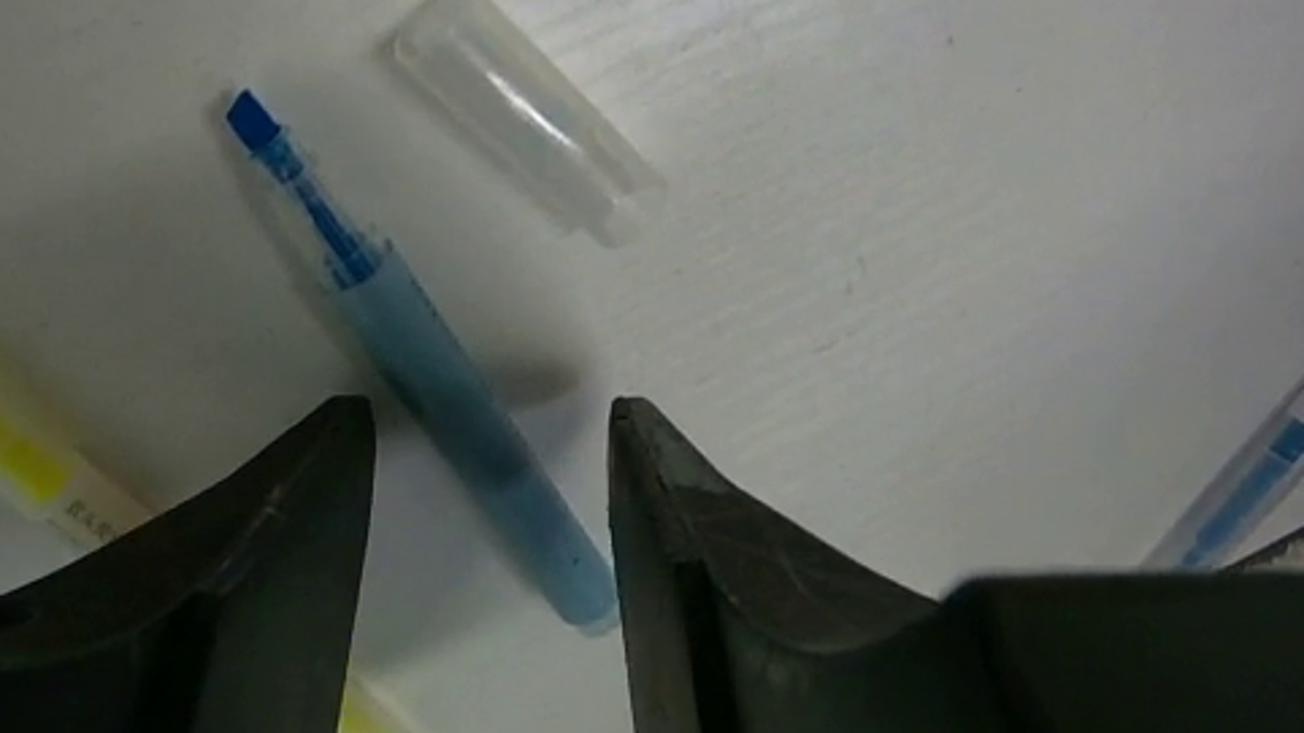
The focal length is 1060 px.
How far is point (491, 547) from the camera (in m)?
0.171
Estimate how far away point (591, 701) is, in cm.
19.8
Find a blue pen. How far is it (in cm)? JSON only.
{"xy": [377, 296], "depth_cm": 14.0}
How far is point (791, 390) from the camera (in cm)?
17.2
